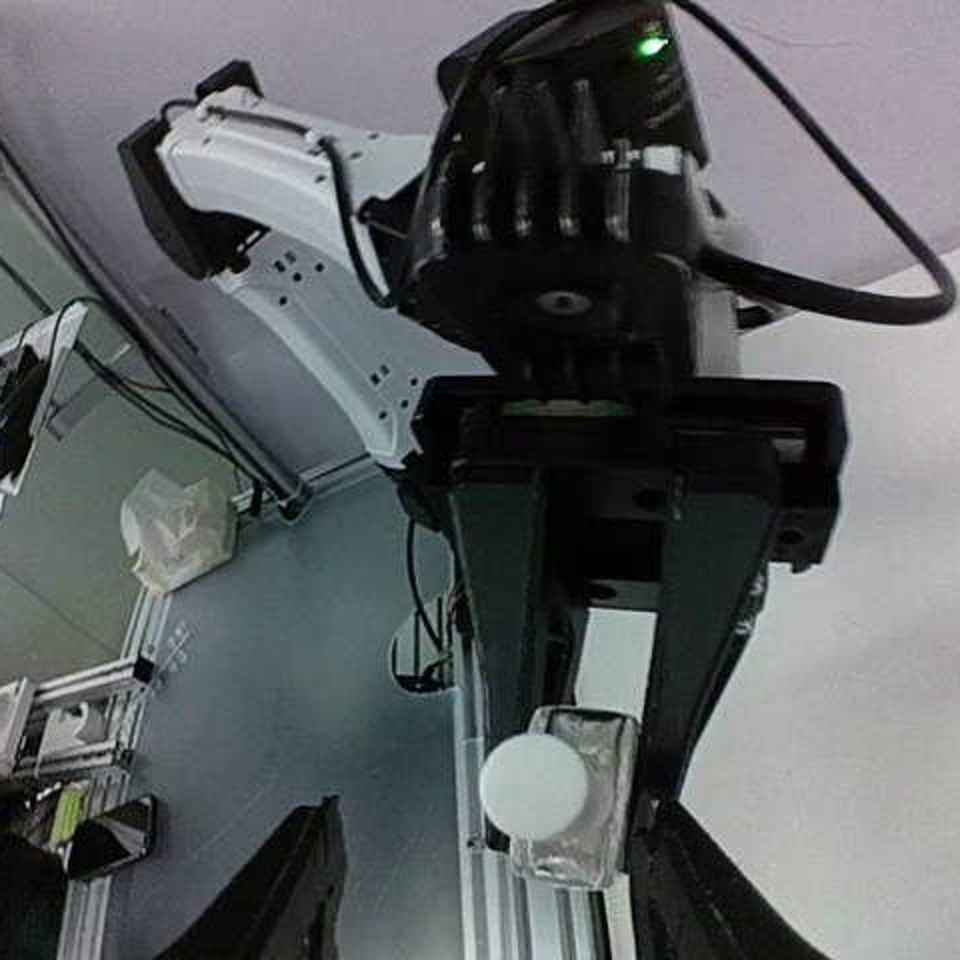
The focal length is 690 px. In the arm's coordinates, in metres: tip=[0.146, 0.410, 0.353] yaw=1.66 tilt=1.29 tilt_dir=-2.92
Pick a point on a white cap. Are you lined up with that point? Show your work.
White cap: at (537, 789)
Going straight down, the gripper lands at: (504, 825)
Error right in the image ≈ 0.007 m
Error up in the image ≈ 0.002 m
Image right, in the arm's axes = (cos(yaw), sin(yaw)) = (cos(1.66), sin(1.66)) = (-0.089, 0.996)
Image up, in the arm's axes = (-sin(yaw), cos(yaw)) = (-0.996, -0.089)
Move = error right · image right + error up · image up = 0.007 · (-0.089, 0.996) + 0.002 · (-0.996, -0.089) = (-0.003, 0.007) m
Goal = tip + move = (0.146, 0.410) + (-0.003, 0.007) = (0.143, 0.417) m
Length of the move = √((-0.003)² + 0.007²) = 0.008 m
Lined up (within 0.02 m)? 0.008 < 0.02, so yes
